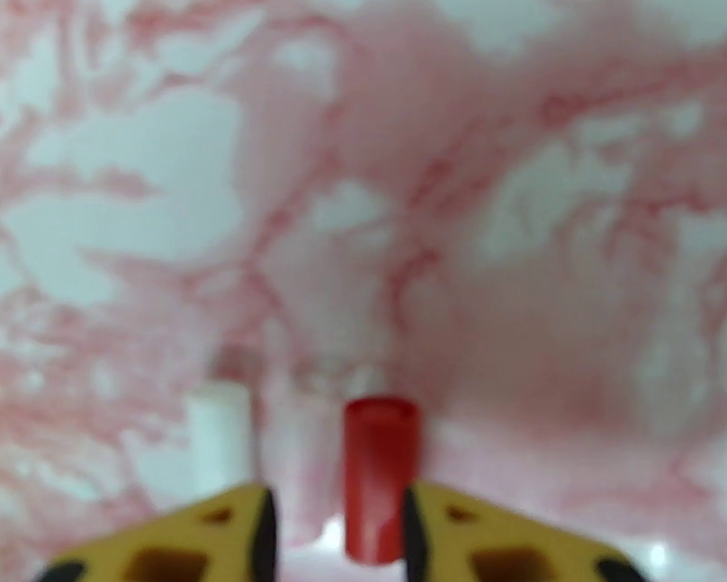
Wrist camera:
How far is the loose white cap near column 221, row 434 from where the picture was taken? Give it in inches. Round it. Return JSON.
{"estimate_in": 5}
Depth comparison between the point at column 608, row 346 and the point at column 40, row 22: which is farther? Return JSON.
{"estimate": "point at column 40, row 22"}
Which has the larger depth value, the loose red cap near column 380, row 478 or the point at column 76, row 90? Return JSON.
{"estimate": "point at column 76, row 90"}
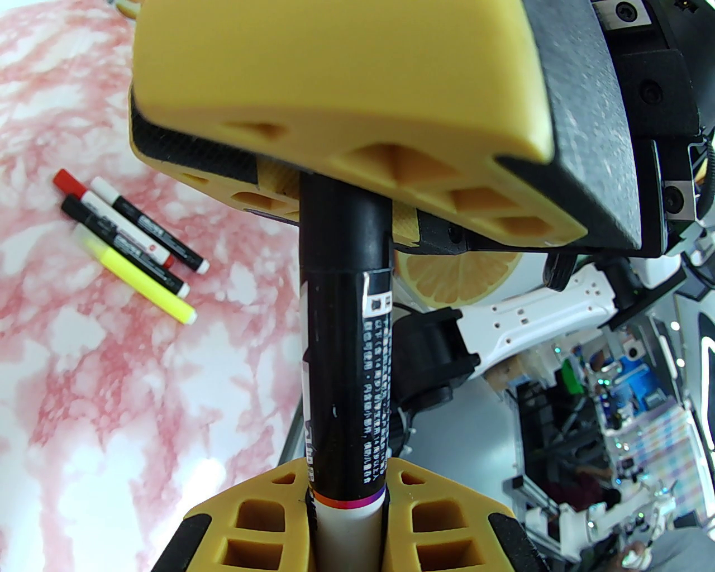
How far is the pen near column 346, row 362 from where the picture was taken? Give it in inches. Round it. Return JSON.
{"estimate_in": 2}
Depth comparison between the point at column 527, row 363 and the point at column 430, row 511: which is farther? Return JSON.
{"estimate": "point at column 527, row 363"}
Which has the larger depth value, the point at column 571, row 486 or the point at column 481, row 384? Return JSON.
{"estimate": "point at column 571, row 486"}
